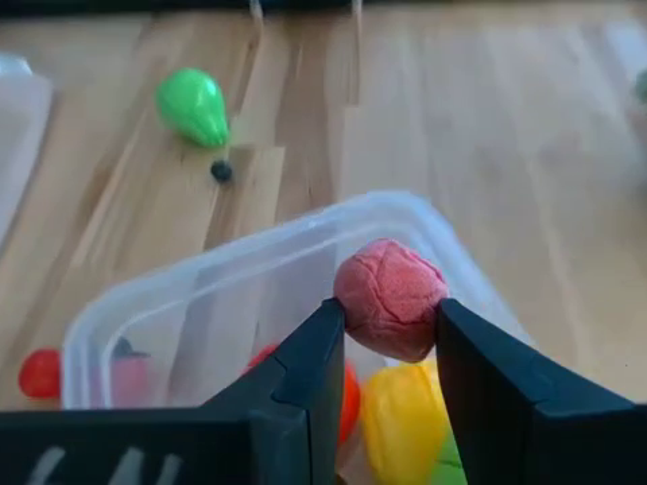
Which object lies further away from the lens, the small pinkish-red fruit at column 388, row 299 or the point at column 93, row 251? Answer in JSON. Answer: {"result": "point at column 93, row 251"}
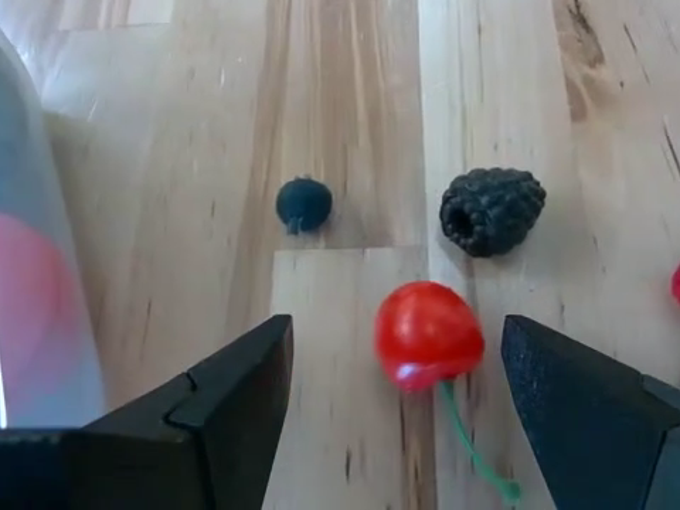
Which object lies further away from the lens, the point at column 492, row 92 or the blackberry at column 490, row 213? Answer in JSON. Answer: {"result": "point at column 492, row 92"}
